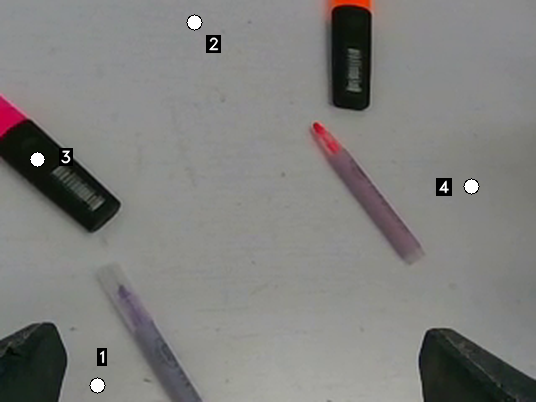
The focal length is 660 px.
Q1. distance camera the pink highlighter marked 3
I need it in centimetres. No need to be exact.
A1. 36

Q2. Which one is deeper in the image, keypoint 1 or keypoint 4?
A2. keypoint 4

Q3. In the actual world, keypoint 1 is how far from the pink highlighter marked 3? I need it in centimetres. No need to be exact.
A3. 13

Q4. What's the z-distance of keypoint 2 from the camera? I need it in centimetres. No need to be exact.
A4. 45

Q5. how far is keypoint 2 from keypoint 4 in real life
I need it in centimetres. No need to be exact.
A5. 21

